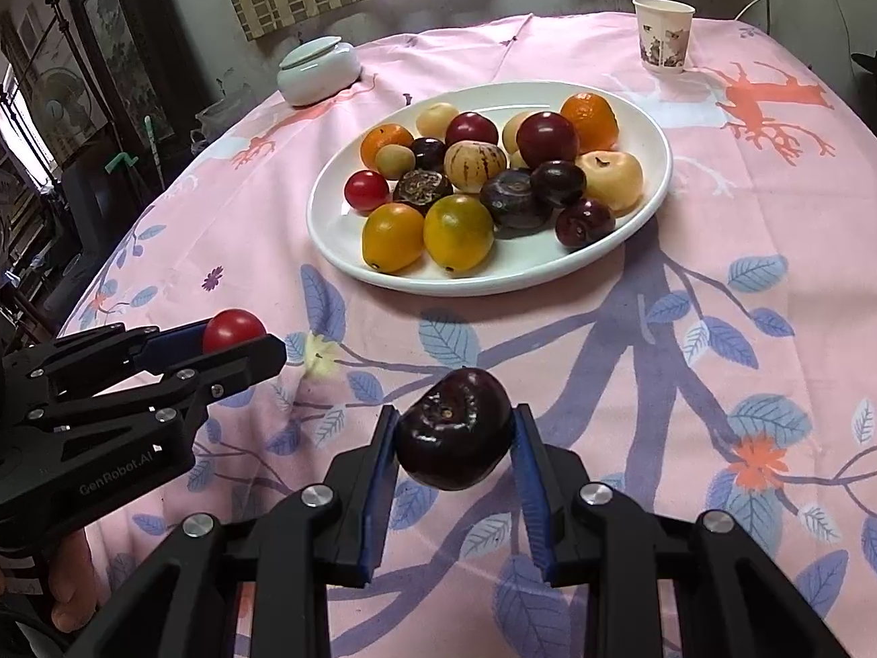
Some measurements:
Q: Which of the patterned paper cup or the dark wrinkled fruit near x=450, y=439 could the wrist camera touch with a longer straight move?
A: the patterned paper cup
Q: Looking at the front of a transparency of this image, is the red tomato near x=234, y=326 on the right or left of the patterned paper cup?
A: left
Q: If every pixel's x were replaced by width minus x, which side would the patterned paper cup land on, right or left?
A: left
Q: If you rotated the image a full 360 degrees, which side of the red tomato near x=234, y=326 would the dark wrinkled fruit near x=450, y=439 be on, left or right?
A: right
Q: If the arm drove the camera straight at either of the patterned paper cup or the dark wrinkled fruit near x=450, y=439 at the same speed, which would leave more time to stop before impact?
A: the patterned paper cup
